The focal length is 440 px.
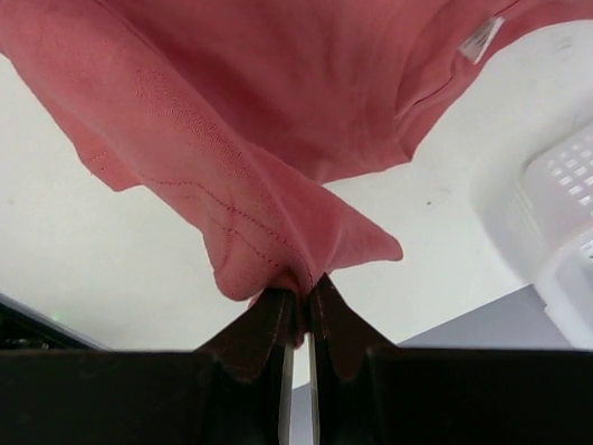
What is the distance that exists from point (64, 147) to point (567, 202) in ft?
1.07

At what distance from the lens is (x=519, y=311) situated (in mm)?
490

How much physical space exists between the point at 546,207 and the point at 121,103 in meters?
0.27

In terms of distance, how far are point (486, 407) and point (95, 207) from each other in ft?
1.09

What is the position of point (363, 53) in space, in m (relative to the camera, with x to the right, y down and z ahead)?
(0.039, -0.099, 0.253)

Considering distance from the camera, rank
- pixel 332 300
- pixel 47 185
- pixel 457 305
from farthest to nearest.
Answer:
pixel 457 305, pixel 47 185, pixel 332 300

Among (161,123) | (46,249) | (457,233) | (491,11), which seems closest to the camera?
(161,123)

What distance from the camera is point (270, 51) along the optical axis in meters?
0.24

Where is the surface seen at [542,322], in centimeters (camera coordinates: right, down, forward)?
(26.7, 10.8, 47.3)

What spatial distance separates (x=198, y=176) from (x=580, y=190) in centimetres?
24.2

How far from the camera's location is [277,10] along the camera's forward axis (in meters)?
0.23

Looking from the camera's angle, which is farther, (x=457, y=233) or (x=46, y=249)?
(x=457, y=233)

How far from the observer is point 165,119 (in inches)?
6.23

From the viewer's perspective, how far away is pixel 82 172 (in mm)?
300

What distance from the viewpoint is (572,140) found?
12.26 inches

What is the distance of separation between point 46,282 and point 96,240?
0.228 ft

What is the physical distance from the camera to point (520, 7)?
0.25 m

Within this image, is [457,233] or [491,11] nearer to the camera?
[491,11]

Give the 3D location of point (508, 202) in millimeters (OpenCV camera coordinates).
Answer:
(178, -16, 365)

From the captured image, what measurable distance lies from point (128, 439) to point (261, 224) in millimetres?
108

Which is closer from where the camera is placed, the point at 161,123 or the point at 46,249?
the point at 161,123

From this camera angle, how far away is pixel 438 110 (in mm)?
289

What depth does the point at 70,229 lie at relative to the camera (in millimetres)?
334
